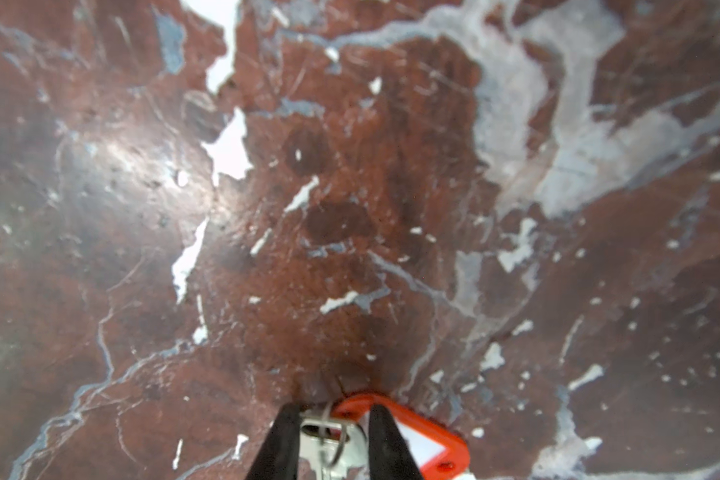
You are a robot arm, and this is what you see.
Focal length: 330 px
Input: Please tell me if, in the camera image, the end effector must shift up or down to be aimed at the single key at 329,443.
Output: down
